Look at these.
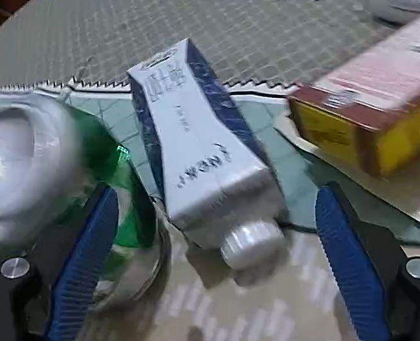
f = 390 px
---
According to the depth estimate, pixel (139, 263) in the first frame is 0.18 metres from the camera.
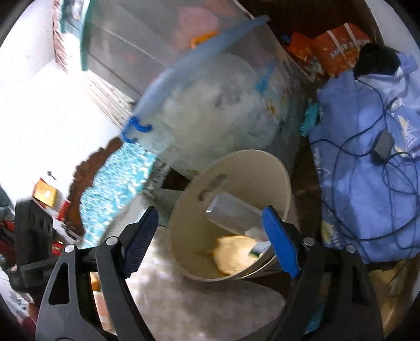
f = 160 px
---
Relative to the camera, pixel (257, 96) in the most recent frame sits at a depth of 0.29 metres.
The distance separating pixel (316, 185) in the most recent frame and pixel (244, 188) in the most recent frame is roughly 0.20 metres.
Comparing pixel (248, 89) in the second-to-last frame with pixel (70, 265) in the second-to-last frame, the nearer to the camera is pixel (70, 265) in the second-to-last frame.
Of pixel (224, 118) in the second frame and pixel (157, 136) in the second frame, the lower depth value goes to pixel (224, 118) in the second frame.
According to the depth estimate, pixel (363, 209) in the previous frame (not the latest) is 0.18 metres from the camera.
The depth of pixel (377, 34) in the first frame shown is 0.24 metres.
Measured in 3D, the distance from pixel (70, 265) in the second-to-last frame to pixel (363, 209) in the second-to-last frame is 0.14 metres.
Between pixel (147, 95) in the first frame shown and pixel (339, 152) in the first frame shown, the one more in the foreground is pixel (339, 152) in the first frame shown.
